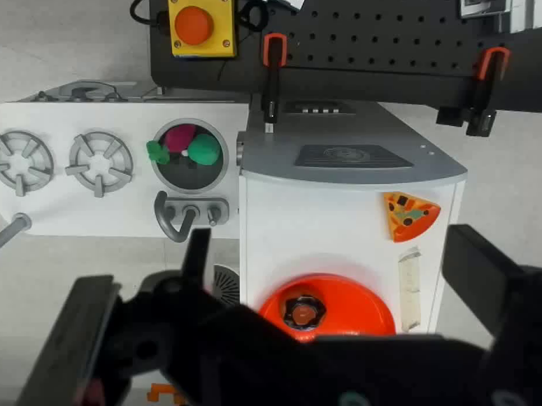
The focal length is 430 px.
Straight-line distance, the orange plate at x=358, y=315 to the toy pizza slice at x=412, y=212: 16 cm.
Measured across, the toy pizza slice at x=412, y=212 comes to 6 cm.
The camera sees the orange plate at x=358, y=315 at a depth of 55 cm.
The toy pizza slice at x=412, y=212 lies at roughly 49 cm from the camera.
